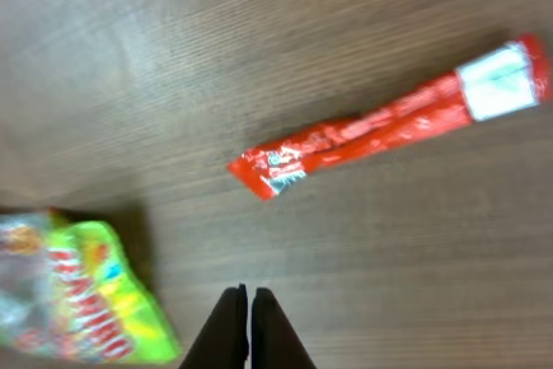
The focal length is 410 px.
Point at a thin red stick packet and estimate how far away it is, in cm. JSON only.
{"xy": [392, 129], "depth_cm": 20.6}
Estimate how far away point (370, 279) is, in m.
0.246
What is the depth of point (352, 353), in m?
0.270
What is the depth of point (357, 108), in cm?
21.4
